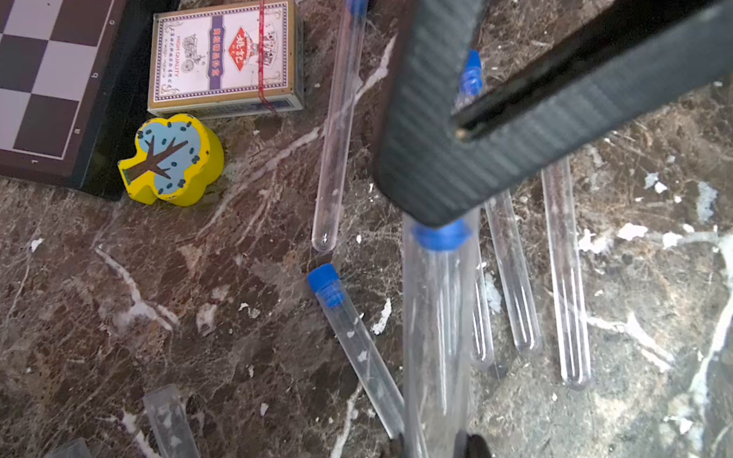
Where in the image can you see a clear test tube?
(435, 333)

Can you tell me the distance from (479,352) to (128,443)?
7.87 inches

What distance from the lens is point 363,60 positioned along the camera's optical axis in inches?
9.57

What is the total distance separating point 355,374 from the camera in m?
0.208

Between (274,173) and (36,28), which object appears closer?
(274,173)

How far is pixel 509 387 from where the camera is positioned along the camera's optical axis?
187mm

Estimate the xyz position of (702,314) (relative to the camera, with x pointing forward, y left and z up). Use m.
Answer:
(0.170, -0.173, -0.041)

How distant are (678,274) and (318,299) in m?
0.191

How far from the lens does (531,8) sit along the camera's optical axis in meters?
0.222

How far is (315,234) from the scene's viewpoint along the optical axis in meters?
0.220

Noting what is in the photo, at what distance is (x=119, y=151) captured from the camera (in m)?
0.255

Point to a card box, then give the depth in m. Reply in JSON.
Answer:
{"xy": [225, 57], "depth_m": 0.243}

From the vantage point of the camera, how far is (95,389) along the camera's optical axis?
0.795 ft

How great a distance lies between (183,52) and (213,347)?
164 millimetres

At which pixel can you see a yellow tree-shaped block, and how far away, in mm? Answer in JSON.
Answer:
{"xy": [169, 160], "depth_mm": 242}

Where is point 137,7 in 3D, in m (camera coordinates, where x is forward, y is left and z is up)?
(0.255, 0.133, 0.123)

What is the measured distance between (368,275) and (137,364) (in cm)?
14.1

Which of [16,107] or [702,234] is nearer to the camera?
[702,234]

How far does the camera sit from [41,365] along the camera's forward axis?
0.831 feet

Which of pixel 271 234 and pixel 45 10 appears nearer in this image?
pixel 271 234
